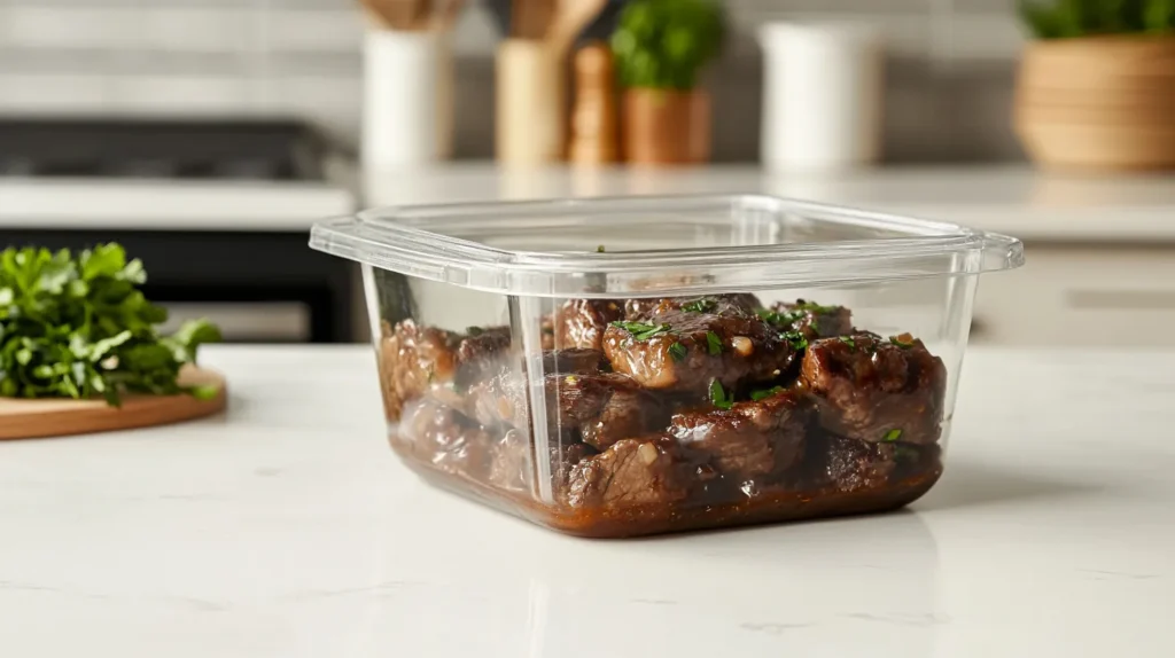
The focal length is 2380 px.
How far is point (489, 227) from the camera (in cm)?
71.1
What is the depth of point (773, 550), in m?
0.62
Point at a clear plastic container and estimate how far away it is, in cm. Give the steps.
Position in the image: (669, 354)
Edges: (375, 343), (957, 360)
Apparent size = sqrt((957 - 375)^2 + (360 - 343)^2) = 582 px
True size ≈ 15.3 cm
Depth = focal length * true size / apparent size = 2380 * 15.3 / 582 = 62.6 cm
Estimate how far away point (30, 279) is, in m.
0.71
